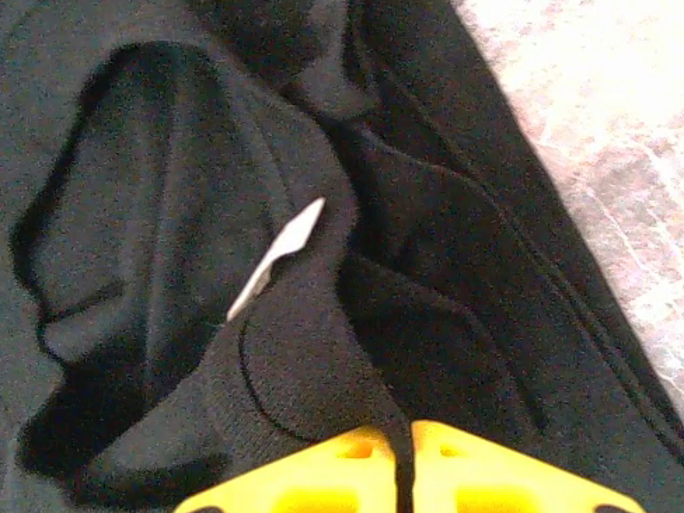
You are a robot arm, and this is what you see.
Relative to the gripper, the t-shirt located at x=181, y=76 is on the left.
The lateral and vertical move bringing the gripper in line with the tag is 1 in to the left and 1 in up.
The distance from the camera to the t-shirt is 6 in.
